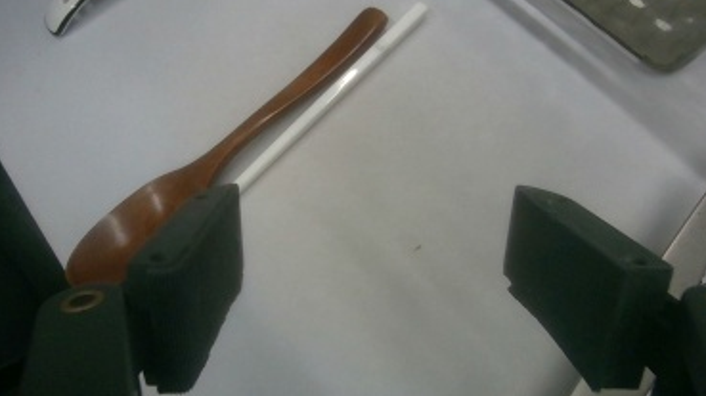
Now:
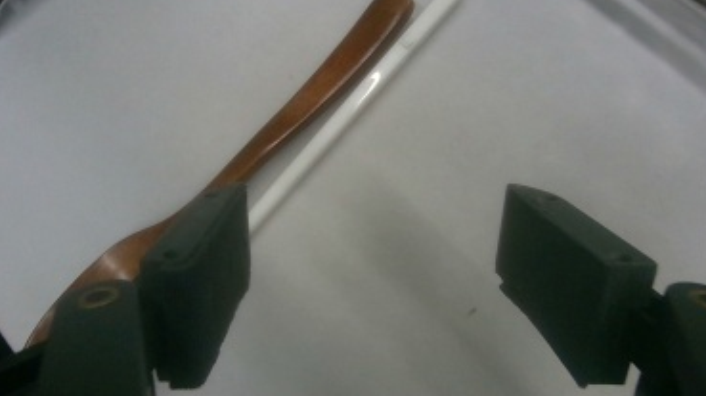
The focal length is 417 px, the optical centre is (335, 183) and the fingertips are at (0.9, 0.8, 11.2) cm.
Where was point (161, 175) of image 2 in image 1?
[186, 134]
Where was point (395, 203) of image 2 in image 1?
[364, 165]
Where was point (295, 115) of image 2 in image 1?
[292, 94]
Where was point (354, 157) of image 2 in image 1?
[335, 129]
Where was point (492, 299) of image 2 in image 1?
[434, 240]
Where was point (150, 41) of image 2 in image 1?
[187, 38]
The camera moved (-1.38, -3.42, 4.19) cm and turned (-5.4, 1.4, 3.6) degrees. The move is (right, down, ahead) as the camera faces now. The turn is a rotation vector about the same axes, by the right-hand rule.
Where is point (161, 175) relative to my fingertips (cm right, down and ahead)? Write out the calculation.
Match in image 1: (186, 134)
Lens distortion: small
With the camera's turn undone = (186, 134) rotated by (5.4, -1.4, -3.6) degrees = (168, 103)
Shift in y = 103 − 175 = -72 px
Pixels from centre = 103 − 183 = -80 px
Depth = (focal length × move down − pixels from centre × move ahead) ÷ shift = (417 × (-3.42) − (-80) × 4.19) ÷ (-72) = (-1426.14 − (-335.2)) ÷ (-72) = -1090.94 ÷ (-72) = 15.2 cm
Right of the camera = (x − centre x) × depth ÷ focal length = (161 − 335) × 15.2 ÷ 417 = -6.3 cm
Down from the camera = (y − centre y) × depth ÷ focal length = (175 − 183) × 15.2 ÷ 417 = -0.3 cm
Offset = (right, down, depth) − fingertips = (-6.3, -0.3, 15.2) − (0.9, 0.8, 11.2) = (-7.2, -1.1, 4.0) cm
Between the fingers? no
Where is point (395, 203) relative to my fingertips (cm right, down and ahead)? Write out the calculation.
Match in image 1: (364, 165)
Lens distortion: small
With the camera's turn undone = (364, 165) rotated by (5.4, -1.4, -3.6) degrees = (352, 124)
Shift in y = 124 − 203 = -79 px
Pixels from centre = 124 − 183 = -59 px
Depth = (focal length × move down − pixels from centre × move ahead) ÷ shift = (417 × (-3.42) − (-59) × 4.19) ÷ (-79) = (-1426.14 − (-247.21)) ÷ (-79) = -1178.93 ÷ (-79) = 14.9 cm
Right of the camera = (x − centre x) × depth ÷ focal length = (395 − 335) × 14.9 ÷ 417 = 2.1 cm
Down from the camera = (y − centre y) × depth ÷ focal length = (203 − 183) × 14.9 ÷ 417 = 0.7 cm
Offset = (right, down, depth) − fingertips = (2.1, 0.7, 14.9) − (0.9, 0.8, 11.2) = (1.2, -0.1, 3.7) cm
Between the fingers? no
